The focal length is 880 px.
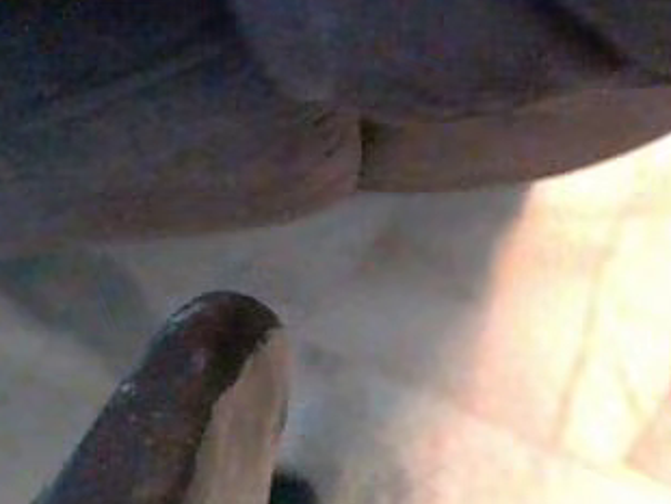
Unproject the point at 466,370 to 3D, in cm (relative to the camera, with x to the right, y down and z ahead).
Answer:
(9.8, 8.9, 64.8)

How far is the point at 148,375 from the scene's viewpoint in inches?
3.03

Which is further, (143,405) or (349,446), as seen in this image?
(349,446)

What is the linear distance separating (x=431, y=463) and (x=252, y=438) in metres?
0.578

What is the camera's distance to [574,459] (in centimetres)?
63.0

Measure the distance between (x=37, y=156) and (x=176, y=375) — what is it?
0.655ft

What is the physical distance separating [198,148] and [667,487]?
0.496 metres

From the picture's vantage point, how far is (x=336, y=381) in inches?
25.80

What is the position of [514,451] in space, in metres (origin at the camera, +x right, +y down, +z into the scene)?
(0.131, 0.146, 0.635)

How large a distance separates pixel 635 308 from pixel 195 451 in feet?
2.048

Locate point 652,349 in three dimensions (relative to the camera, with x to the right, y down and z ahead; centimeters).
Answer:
(23.6, 7.2, 63.9)

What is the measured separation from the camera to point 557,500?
62.6 cm

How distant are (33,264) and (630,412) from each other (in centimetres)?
46.5

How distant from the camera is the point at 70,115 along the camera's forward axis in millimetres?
240

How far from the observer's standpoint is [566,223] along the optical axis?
2.163 ft

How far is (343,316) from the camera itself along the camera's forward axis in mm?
663

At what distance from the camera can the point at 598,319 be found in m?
0.646

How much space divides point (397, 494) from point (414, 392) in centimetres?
7.5

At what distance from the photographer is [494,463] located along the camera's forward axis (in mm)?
634
